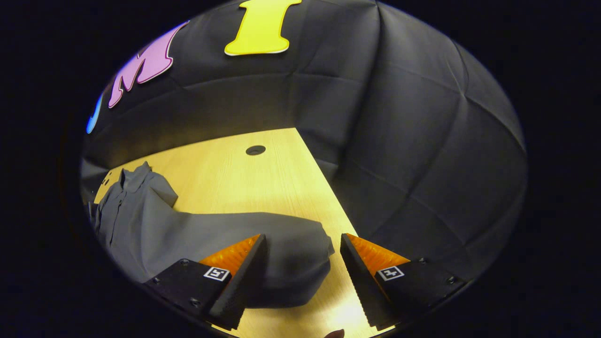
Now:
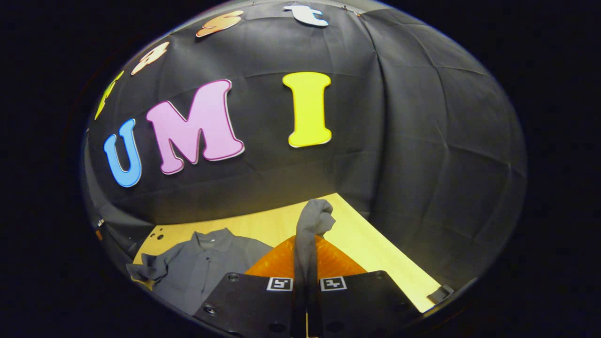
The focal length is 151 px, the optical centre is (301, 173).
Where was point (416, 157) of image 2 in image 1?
[416, 95]
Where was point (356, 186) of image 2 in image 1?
[323, 124]
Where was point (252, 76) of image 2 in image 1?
out of view
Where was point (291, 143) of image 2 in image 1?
[227, 52]
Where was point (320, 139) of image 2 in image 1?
[271, 48]
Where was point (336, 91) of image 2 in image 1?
[307, 8]
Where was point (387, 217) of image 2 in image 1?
[358, 177]
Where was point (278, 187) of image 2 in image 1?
[207, 110]
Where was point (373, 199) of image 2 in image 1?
[345, 147]
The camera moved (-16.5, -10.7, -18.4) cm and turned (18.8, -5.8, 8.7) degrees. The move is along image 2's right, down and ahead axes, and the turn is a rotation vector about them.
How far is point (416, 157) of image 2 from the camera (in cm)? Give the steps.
Same point in image 1: (416, 95)
Lens distortion: too large to triangulate
Depth by eye ≈ 46.8 cm
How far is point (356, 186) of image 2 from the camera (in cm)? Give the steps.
Same point in image 1: (323, 124)
Lens distortion: too large to triangulate
Depth by eye ≈ 68.7 cm
